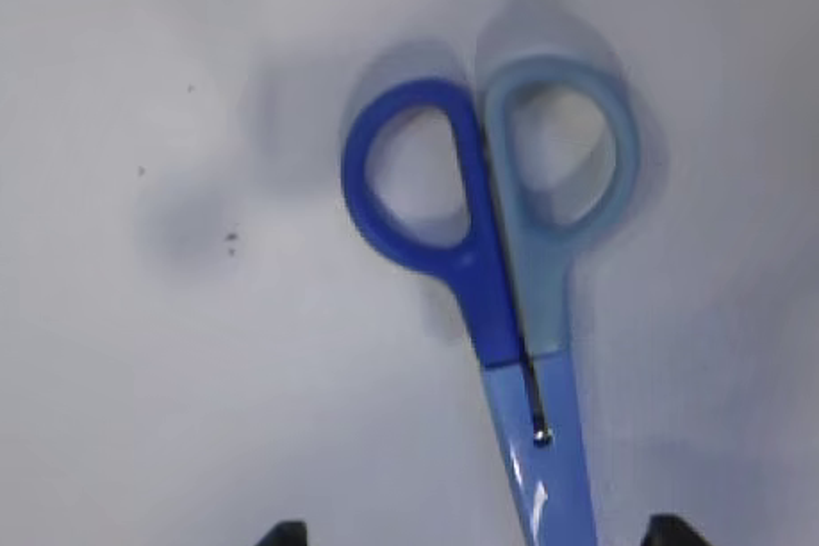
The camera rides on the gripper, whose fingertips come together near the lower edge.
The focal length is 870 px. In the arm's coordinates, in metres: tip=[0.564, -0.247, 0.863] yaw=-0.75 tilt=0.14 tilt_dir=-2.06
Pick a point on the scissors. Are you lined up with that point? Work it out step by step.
Scissors: at (504, 307)
Where the gripper would land: (454, 323)
Error right in the picture ~ 0.009 m
Error up in the picture ~ 0.007 m
Picture right, in the arm's axes = (cos(yaw), sin(yaw)) = (cos(-0.75), sin(-0.75)) = (0.732, -0.682)
Picture up, in the arm's axes = (-sin(yaw), cos(yaw)) = (0.682, 0.732)
Move = error right * picture right + error up * picture up = 0.009 * (0.732, -0.682) + 0.007 * (0.682, 0.732) = (0.011, -0.001) m
New position = tip + move = (0.564, -0.247) + (0.011, -0.001) = (0.575, -0.248) m
Length of the move = sqrt(0.011**2 + (-0.001)**2) = 0.011 m
Lined up (within 0.02 m)? 0.011 < 0.02, so yes
